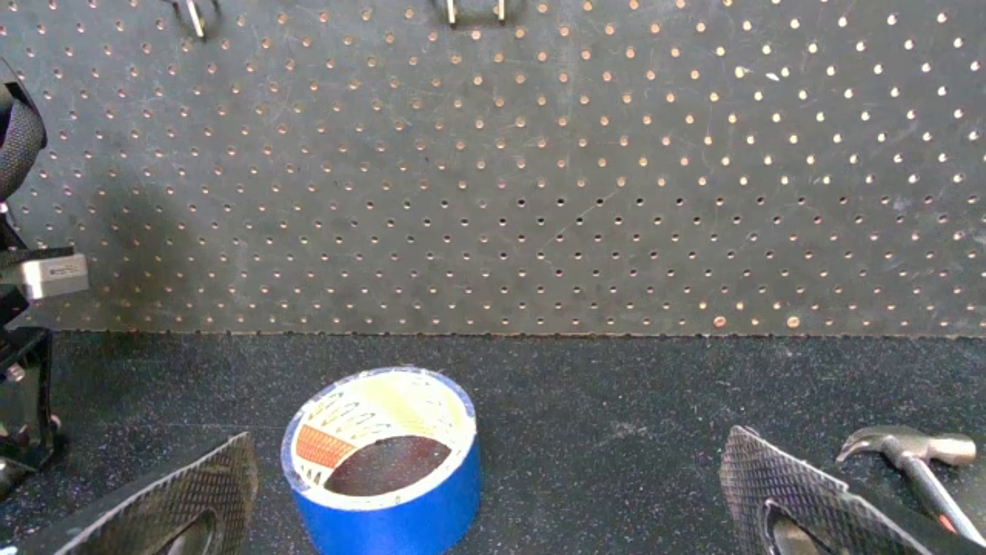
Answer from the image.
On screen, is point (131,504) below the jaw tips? Yes
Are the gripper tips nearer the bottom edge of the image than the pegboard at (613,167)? Yes
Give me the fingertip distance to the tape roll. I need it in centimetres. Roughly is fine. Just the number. 22
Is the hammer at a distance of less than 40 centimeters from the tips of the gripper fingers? Yes
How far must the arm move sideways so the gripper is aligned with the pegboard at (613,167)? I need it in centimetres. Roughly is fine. 7 to the right
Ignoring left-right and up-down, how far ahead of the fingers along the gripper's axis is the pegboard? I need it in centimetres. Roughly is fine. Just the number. 24
